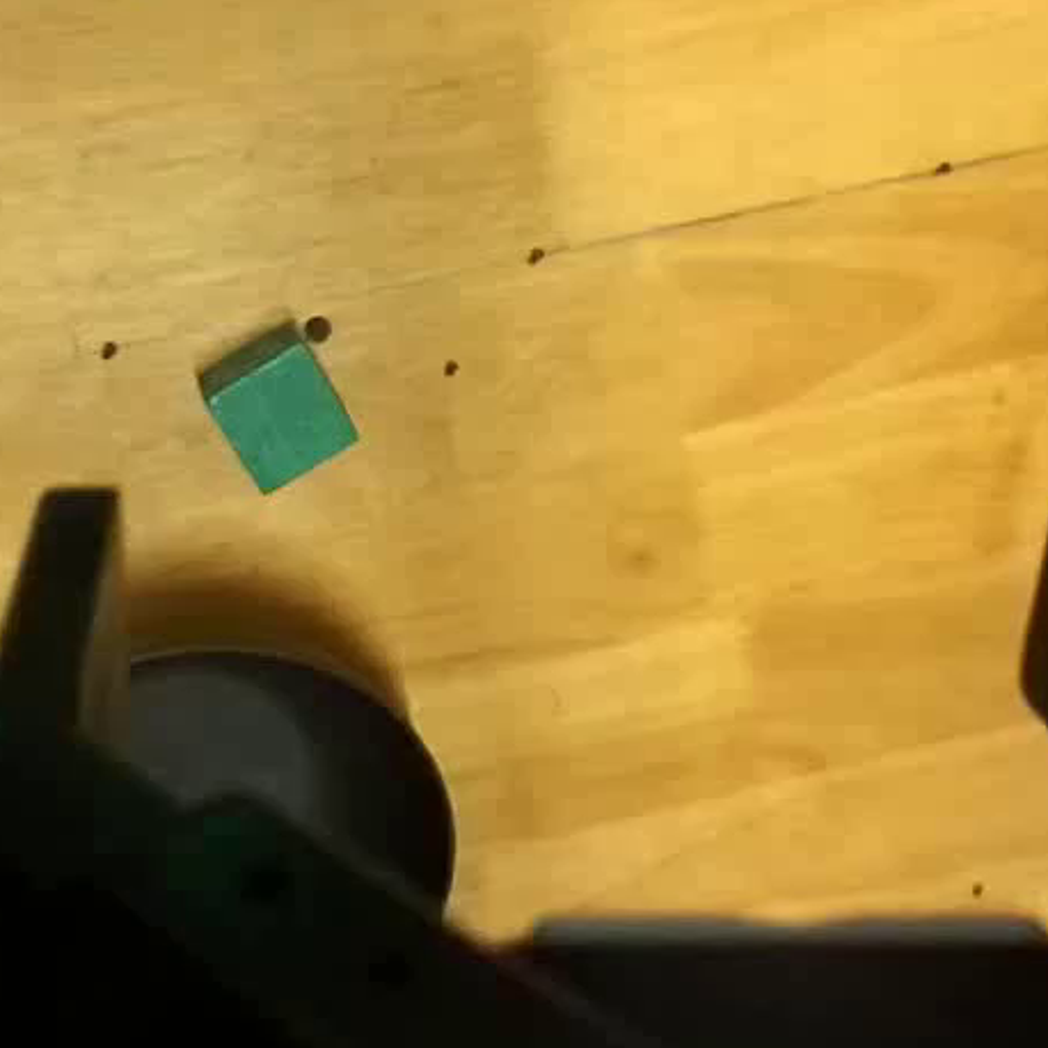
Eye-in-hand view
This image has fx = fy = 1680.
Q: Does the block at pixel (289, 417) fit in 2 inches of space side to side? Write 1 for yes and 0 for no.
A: 1
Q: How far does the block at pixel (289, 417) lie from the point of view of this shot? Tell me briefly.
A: The estimated depth of the block at pixel (289, 417) from the camera is 541 millimeters.
